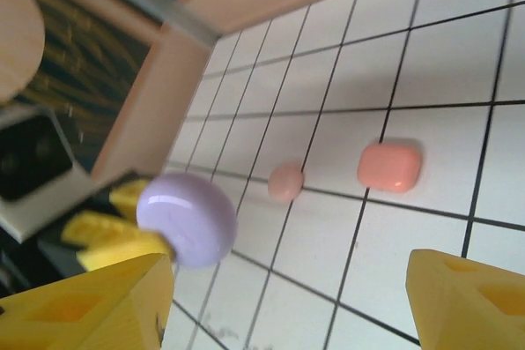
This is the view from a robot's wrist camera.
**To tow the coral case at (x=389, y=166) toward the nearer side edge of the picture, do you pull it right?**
yes

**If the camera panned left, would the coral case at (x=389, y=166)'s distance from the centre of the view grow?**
yes

